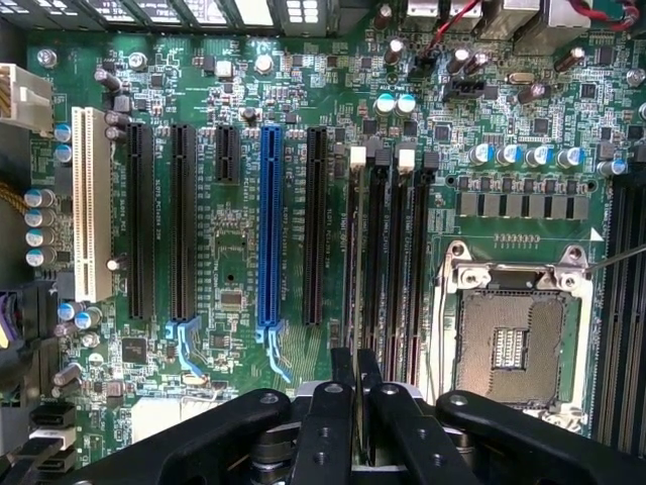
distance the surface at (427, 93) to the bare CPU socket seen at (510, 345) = 12.5 cm.
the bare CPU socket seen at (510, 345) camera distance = 19.0 cm.
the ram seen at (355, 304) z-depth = 18.8 cm.
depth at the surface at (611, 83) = 18.1 cm.
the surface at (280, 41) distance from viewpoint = 18.1 cm.
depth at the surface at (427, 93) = 18.2 cm.
